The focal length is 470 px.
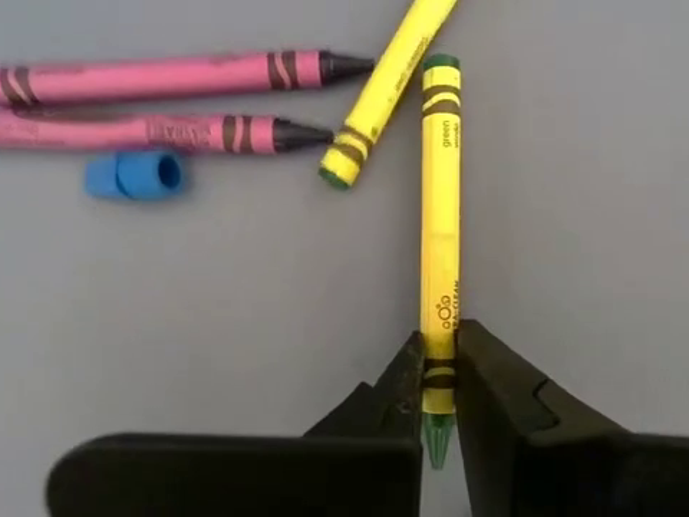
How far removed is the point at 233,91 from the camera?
10.6cm

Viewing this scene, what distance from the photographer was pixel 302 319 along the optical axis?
106 mm

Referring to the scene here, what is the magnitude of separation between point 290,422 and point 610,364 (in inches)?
2.90

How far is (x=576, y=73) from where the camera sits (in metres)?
0.10

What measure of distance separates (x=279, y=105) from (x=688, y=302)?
104mm

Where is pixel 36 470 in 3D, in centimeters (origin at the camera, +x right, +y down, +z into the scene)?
(-7.0, 4.8, 10.9)

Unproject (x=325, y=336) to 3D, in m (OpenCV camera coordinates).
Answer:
(-0.004, 0.018, 0.106)

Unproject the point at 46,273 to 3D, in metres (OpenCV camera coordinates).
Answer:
(-0.068, 0.003, 0.111)

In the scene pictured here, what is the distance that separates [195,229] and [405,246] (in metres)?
0.05

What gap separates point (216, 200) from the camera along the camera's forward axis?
4.28 inches

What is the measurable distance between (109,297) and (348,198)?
59mm

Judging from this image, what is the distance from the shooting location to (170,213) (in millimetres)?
109

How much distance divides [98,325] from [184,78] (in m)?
0.06

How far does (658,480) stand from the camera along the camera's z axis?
0.03 meters

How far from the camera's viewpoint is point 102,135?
0.11 meters

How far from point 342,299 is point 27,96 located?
0.274ft

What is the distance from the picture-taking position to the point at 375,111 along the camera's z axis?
98 millimetres

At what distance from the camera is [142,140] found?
0.11 metres
